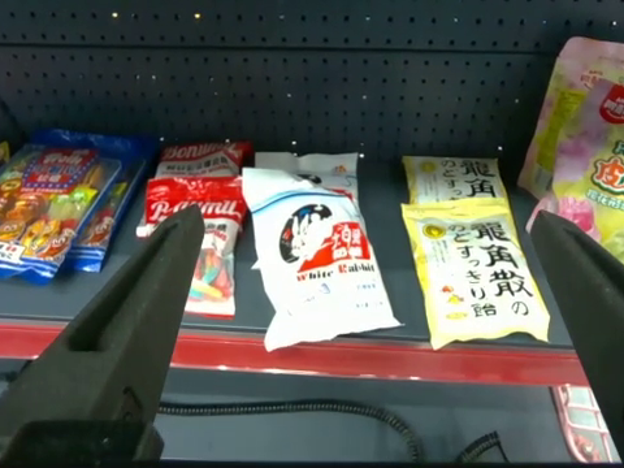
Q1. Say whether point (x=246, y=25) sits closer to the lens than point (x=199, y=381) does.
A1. Yes

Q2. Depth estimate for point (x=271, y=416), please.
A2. Roughly 0.699 m.

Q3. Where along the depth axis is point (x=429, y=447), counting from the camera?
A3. About 0.662 m.

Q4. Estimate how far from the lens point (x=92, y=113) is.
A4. Its depth is about 0.560 m.

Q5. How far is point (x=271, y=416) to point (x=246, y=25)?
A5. Looks like 0.577 m.

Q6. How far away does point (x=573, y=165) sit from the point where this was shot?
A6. The camera is 0.399 m from point (x=573, y=165).

